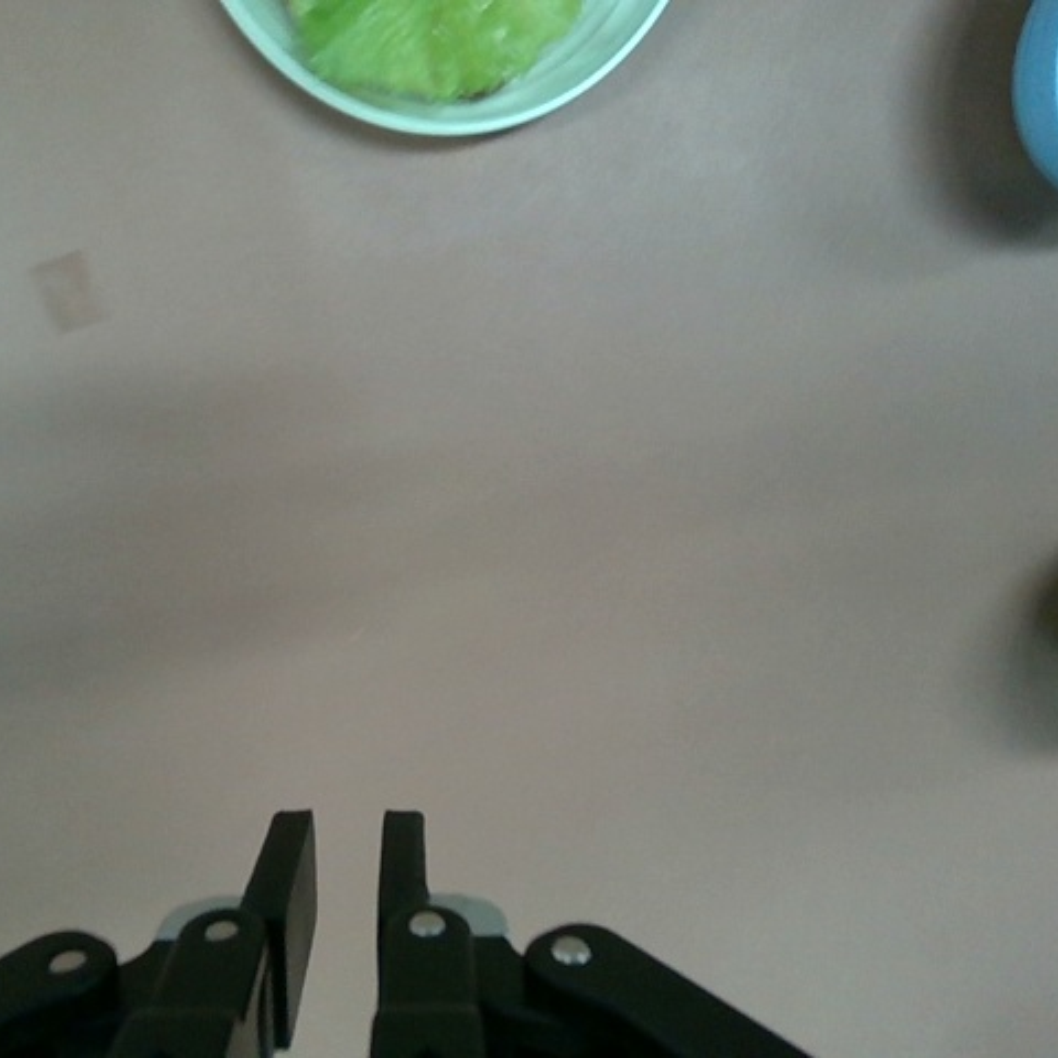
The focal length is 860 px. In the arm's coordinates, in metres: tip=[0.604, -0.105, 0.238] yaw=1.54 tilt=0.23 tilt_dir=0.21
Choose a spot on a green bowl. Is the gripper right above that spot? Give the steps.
Green bowl: pixel (580, 54)
Spot straight below the gripper: (350, 507)
Offset right in the image: about 0.098 m
Offset up in the image: about 0.187 m
Image right, in the arm's axes = (cos(yaw), sin(yaw)) = (cos(1.54), sin(1.54)) = (0.031, 1.000)
Image up, in the arm's axes = (-sin(yaw), cos(yaw)) = (-1.000, 0.031)
Move = offset right * image right + offset up * image up = 0.098 * (0.031, 1.000) + 0.187 * (-1.000, 0.031) = (-0.184, 0.104) m
Target = tip + move = (0.604, -0.105) + (-0.184, 0.104) = (0.420, -0.001) m
Distance to move = sqrt((-0.184)^2 + 0.104^2) = 0.211 m
Lined up (within 0.02 m)? 0.211 >= 0.02, so no
